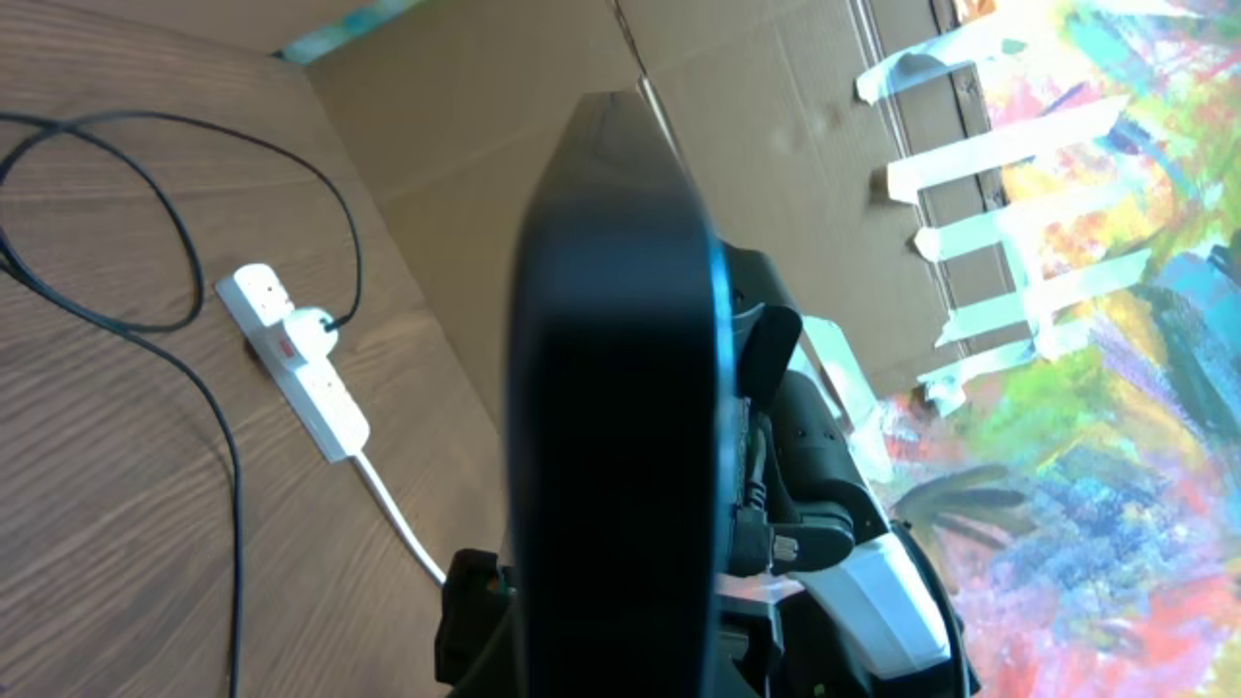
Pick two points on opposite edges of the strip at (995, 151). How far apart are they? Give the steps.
True span ≈ 32.2 cm
Edge pixels: (889, 187), (1121, 110)
Span in pixels = √((1121 − 889)² + (187 − 110)²) = 244 px
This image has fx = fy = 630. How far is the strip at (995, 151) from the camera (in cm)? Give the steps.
Distance from the camera = focal length × true span / span in pixels = 630 × 32.2 / 244 = 83.1 cm
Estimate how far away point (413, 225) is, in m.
0.971
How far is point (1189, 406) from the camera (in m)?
0.994
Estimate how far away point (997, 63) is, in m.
0.851
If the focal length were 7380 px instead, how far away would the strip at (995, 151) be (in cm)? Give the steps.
Distance from the camera = focal length × true span / span in pixels = 7380 × 32.2 / 244 = 973.9 cm
